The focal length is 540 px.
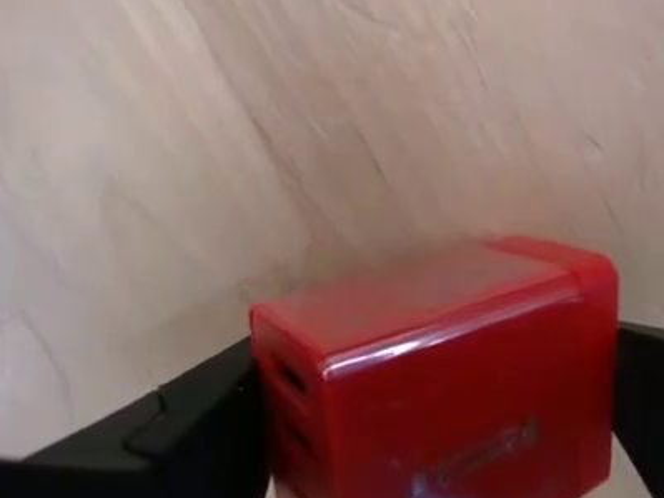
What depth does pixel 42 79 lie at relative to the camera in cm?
10.4

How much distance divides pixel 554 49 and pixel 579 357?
0.189 ft

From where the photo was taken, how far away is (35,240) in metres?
0.11

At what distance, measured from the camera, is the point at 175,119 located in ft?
0.34

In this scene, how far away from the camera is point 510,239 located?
10.6 cm

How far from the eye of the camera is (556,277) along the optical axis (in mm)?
80

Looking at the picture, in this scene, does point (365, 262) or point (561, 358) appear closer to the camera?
point (561, 358)

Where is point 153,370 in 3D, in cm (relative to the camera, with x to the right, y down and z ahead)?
(-3.7, 2.5, 11.8)

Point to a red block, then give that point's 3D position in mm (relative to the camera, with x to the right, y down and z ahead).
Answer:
(440, 392), at (15, 20, 74)

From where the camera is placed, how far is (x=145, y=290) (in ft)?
0.37

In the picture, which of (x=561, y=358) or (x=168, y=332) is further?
(x=168, y=332)

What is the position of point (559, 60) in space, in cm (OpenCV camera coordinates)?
(4.3, -3.6, 9.9)

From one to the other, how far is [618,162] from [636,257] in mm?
21

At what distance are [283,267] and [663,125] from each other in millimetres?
81

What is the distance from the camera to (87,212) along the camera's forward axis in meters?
0.11

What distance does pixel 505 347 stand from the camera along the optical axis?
76mm
